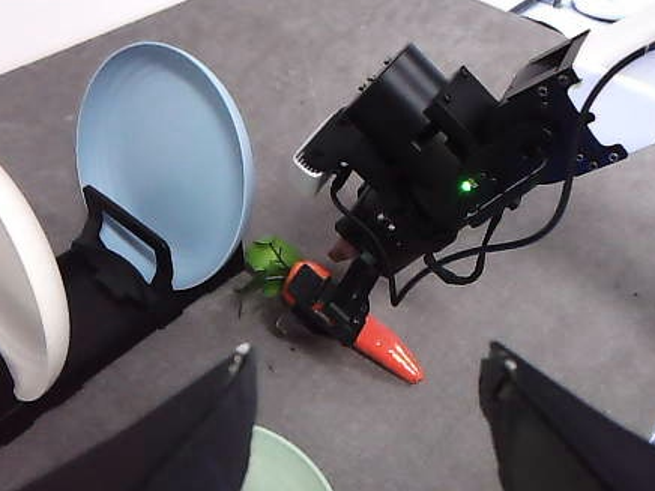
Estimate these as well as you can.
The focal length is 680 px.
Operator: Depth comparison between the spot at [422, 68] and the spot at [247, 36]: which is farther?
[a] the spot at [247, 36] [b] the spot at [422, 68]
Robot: a
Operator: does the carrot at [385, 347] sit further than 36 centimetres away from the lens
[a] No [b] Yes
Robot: b
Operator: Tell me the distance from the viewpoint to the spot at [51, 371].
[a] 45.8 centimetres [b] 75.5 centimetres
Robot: a
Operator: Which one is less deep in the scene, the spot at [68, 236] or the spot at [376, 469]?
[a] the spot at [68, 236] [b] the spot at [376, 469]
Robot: b
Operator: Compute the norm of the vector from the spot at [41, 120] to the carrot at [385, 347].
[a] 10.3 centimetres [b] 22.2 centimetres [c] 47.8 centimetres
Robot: c
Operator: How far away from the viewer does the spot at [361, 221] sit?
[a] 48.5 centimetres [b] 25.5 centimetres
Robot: a
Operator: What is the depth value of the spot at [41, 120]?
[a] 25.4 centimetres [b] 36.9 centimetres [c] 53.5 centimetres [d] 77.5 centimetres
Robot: d
